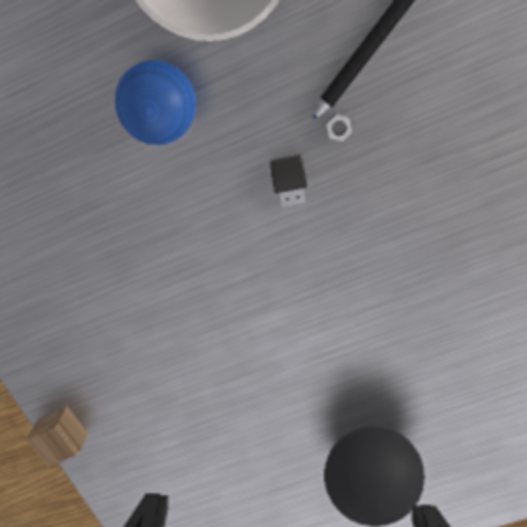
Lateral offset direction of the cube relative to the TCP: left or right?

Left.

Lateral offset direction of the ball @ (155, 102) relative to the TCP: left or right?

Left.

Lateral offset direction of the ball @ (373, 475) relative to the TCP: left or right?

Right.

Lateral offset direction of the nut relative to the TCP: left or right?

Right.

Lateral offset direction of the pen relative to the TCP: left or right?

Right.

